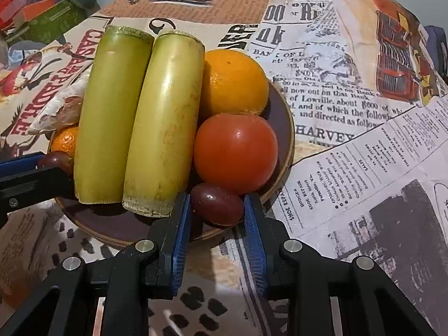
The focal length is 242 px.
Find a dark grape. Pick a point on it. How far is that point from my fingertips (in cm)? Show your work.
Where the fingertips would meet: pixel (216, 209), depth: about 12.9 cm
Dark grape: pixel (216, 203), depth: about 11.6 cm
Forward = object depth - fingertip depth = 11.6 - 12.9 = -1.3 cm
Right of the fingertips: about 0.0 cm
Down from the fingertips: about -0.7 cm
Straight-line distance = sqrt(forward^2 + right^2 + down^2) = sqrt((-1.3)^2 + 0.0^2 + (-0.7)^2) = 1.5 cm
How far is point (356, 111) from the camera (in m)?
0.18
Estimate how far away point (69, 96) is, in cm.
13.7
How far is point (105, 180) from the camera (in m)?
0.12
